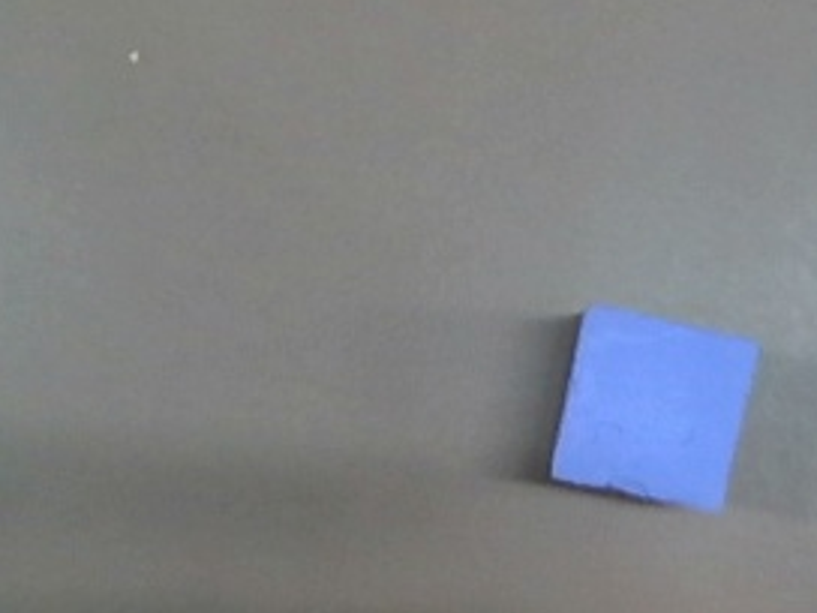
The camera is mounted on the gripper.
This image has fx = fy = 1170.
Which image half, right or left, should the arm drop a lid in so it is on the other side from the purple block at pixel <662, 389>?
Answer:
Left
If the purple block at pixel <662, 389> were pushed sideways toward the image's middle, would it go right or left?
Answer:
Left
